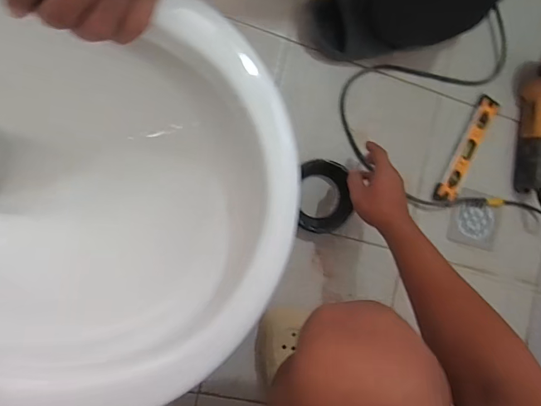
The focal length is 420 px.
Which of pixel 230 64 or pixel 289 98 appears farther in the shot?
pixel 289 98

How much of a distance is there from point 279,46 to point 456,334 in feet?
1.649

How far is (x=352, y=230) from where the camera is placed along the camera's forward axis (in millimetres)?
744

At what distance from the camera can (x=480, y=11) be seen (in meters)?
0.612

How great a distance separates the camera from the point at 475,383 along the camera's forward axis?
40.7 cm

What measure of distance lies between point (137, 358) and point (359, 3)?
0.586m

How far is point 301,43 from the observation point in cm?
69.4

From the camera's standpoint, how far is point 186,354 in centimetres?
30.4

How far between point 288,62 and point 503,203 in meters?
0.474

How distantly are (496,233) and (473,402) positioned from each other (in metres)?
0.467

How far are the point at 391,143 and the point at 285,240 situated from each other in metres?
0.487

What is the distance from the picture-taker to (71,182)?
46.6 centimetres

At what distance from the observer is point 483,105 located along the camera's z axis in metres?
0.767

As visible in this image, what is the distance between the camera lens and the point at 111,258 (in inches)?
15.96

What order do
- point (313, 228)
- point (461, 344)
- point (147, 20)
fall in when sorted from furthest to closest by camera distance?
1. point (313, 228)
2. point (461, 344)
3. point (147, 20)

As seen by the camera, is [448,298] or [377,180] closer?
[448,298]

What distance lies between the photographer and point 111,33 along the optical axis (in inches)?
11.21

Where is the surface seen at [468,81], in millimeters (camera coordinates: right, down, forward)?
(367, -225, 768)

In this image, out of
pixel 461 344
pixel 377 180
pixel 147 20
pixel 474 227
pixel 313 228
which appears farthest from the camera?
pixel 474 227

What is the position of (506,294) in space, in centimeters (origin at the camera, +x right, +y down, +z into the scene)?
(45.4, 17.6, 79.8)

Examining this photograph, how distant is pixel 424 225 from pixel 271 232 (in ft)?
1.698

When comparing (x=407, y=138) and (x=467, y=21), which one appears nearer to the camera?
(x=467, y=21)

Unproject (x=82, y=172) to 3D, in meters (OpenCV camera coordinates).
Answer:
(-0.203, -0.033, 0.459)
